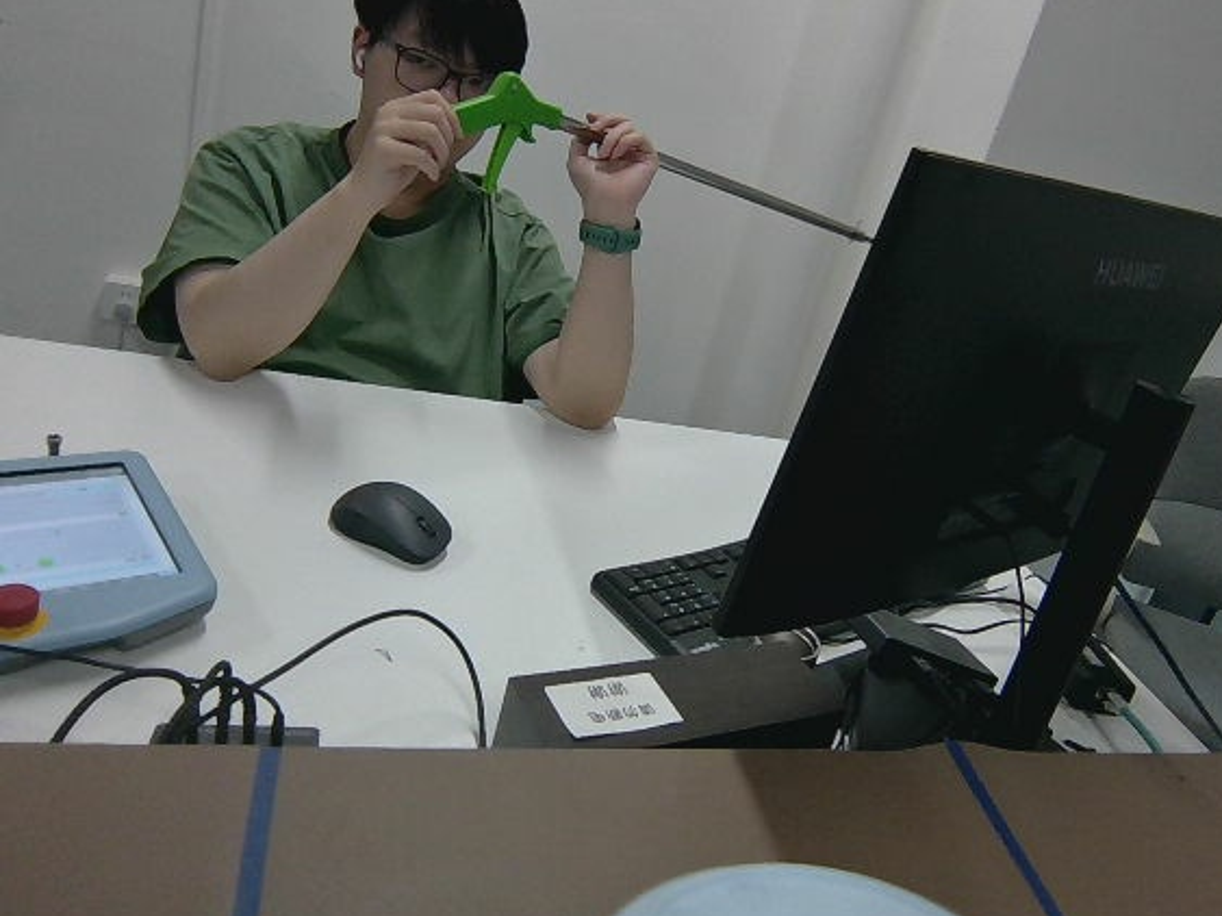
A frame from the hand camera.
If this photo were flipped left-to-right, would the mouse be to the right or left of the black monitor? Right.
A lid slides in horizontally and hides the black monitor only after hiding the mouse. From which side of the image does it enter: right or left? Left.
